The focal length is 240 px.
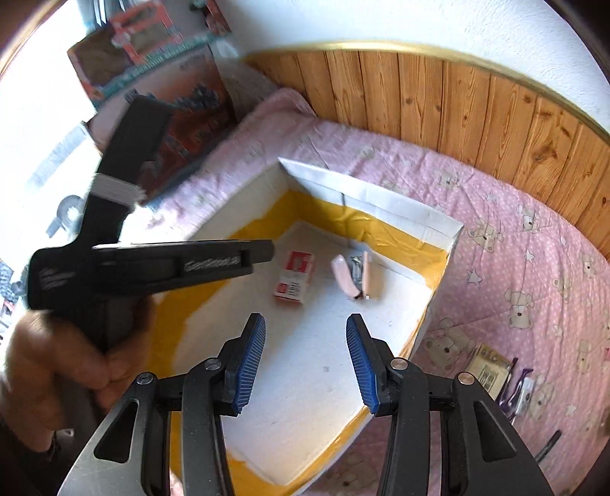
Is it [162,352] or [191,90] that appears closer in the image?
[162,352]

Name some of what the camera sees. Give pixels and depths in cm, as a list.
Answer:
- small packet [488,368]: 17.0 cm

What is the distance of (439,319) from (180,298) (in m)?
0.305

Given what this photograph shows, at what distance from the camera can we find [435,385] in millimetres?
64

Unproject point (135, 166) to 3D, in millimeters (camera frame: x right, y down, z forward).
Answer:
(-76, -41, 79)

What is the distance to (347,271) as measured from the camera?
0.900ft

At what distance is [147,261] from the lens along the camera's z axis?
7.7 cm

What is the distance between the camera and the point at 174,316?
244mm

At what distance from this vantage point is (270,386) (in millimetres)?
239

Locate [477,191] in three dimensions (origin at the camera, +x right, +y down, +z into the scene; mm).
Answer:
(315, -122, 329)

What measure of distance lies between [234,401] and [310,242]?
28.5 centimetres

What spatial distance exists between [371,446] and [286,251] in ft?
0.914

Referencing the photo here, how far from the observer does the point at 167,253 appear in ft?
0.273

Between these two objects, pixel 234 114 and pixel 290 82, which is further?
pixel 234 114

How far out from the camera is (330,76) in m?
0.437

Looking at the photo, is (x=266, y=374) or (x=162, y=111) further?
(x=266, y=374)

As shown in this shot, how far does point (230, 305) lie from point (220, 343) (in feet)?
0.184

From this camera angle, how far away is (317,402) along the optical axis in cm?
22.0
